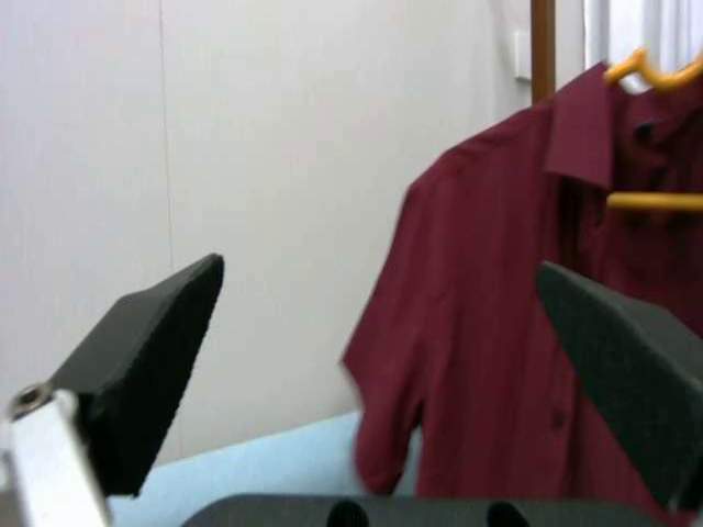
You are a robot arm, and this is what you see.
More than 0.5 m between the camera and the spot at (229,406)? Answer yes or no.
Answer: Yes.
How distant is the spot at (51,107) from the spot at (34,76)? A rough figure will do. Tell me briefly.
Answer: 0.04 m or so.
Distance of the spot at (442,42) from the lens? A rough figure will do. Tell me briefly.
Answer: About 0.76 m from the camera.
